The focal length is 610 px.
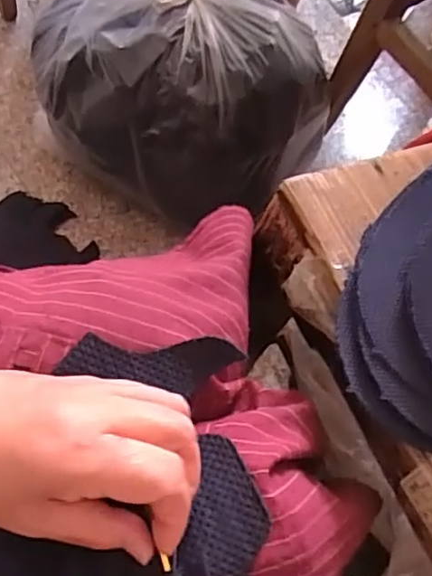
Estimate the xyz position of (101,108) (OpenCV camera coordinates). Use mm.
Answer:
(-141, -213, 735)

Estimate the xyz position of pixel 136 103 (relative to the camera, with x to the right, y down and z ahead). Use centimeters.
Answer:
(-9.7, -21.4, 72.4)

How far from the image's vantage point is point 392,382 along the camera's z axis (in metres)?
0.350

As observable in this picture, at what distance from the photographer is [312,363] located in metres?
0.628

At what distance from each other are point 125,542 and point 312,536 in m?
0.105

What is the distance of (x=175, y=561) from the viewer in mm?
290

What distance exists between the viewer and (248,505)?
0.301 meters

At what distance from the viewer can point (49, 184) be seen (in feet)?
2.965

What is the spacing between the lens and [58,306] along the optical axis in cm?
35.5

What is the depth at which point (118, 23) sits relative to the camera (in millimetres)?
711

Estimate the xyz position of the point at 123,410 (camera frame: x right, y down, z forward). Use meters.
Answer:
(-0.043, 0.056, 0.272)

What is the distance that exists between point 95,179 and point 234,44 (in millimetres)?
281

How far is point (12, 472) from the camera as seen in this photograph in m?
0.246

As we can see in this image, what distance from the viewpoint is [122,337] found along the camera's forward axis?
1.130 feet

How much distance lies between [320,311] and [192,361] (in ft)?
0.331
